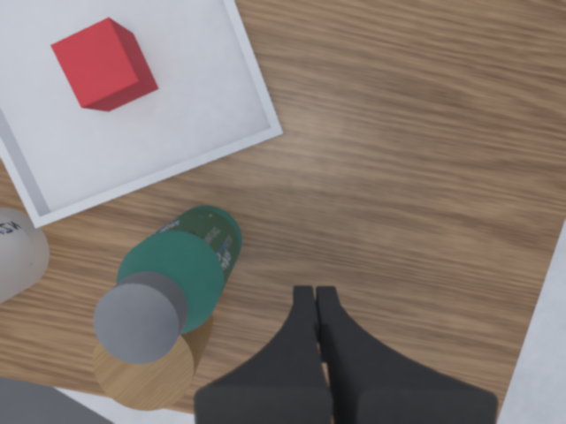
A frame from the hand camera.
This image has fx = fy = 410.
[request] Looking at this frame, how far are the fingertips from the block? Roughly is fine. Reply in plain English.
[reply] The distance separating the block from the fingertips is 16cm.
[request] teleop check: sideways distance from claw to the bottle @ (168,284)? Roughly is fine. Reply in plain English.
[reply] Taken left-right from the claw, the bottle @ (168,284) is located 5cm to the left.
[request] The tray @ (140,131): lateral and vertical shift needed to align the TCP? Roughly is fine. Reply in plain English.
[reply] To center the tray on the tool axis, the gripper moves 10cm to the left and 6cm up.
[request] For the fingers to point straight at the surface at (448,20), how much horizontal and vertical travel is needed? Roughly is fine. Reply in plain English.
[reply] Lining up the fingers on the surface at (448,20) means moving them 8cm to the right and 12cm up.
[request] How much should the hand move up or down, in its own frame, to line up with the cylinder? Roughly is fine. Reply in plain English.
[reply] The gripper's vertical error to the cylinder, expressed in its own frame, is 7cm down.
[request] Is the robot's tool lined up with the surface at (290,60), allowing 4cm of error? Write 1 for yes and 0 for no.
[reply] 0
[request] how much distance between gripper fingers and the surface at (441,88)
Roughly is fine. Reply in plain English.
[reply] Measured from the fingertips, the surface at (441,88) is 16cm away.
